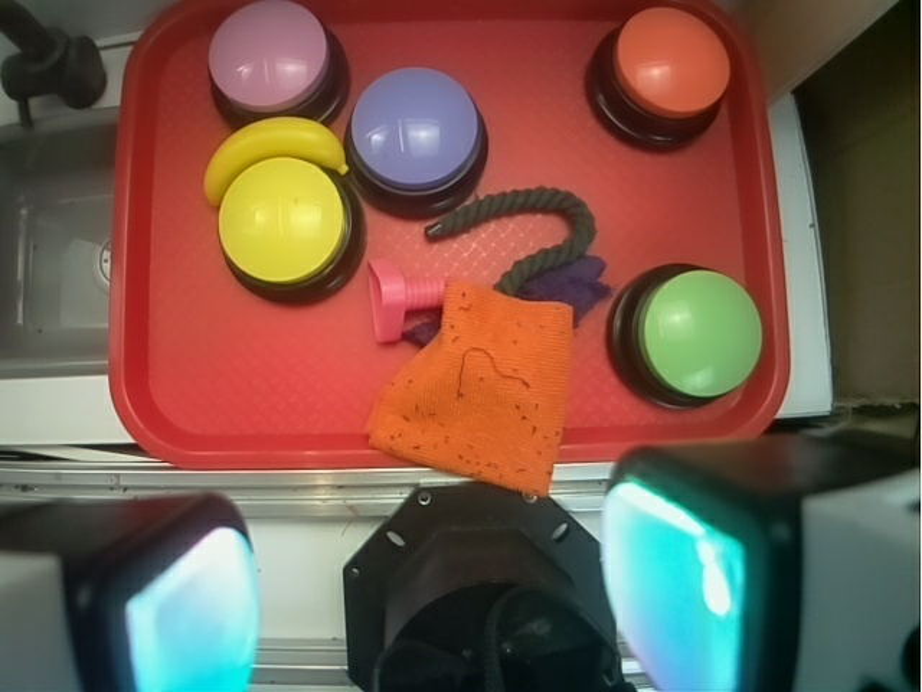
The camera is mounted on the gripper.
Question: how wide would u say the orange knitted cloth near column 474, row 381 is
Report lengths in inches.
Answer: My estimate is 3.4 in.

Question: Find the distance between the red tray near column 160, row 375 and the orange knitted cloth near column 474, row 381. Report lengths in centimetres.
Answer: Straight line: 18.4 cm.

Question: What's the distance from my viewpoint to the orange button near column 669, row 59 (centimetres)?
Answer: That's 25.1 cm.

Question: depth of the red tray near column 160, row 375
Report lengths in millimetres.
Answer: Roughly 273 mm from the viewpoint.

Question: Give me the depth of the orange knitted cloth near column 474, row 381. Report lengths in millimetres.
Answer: It's roughly 241 mm from the lens.

